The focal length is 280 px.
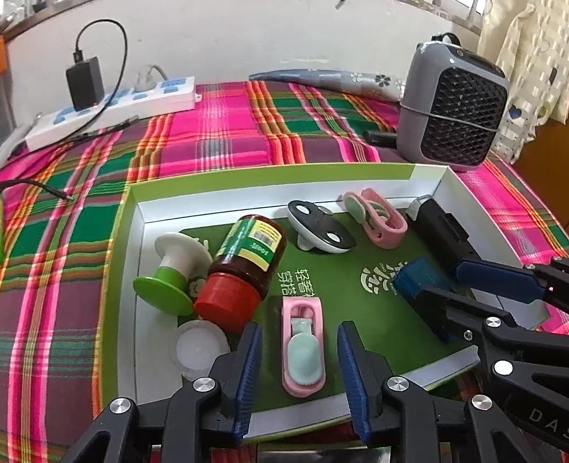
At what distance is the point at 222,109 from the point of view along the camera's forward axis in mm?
322

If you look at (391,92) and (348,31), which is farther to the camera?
(348,31)

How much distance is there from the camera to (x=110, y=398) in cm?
8.2

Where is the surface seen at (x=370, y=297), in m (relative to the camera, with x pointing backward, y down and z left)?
(-0.155, 0.037, -0.049)

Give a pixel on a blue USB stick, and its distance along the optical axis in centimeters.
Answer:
[418,277], 14.8 centimeters

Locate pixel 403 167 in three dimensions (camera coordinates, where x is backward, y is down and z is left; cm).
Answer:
(-19.5, -4.9, -8.8)

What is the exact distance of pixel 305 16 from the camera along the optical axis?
43.9cm

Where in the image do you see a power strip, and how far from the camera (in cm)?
(113,112), 28.4 cm

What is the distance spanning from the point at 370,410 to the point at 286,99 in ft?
1.22

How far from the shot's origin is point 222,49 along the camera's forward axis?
450mm

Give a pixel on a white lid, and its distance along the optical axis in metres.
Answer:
[199, 349], 0.110 metres

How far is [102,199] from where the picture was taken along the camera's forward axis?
0.20 meters

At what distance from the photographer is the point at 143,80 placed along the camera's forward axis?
0.30m

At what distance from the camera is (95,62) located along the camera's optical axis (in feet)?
0.85

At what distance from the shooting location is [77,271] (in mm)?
151

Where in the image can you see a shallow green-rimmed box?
(127, 220)

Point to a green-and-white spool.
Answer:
(169, 270)

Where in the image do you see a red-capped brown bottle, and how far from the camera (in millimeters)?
[248, 265], 128 millimeters

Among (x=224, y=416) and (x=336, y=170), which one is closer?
(x=224, y=416)

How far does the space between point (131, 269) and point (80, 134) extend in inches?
10.30

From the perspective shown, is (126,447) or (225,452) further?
(225,452)

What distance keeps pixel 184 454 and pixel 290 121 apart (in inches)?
12.31

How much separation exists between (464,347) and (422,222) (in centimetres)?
9.0
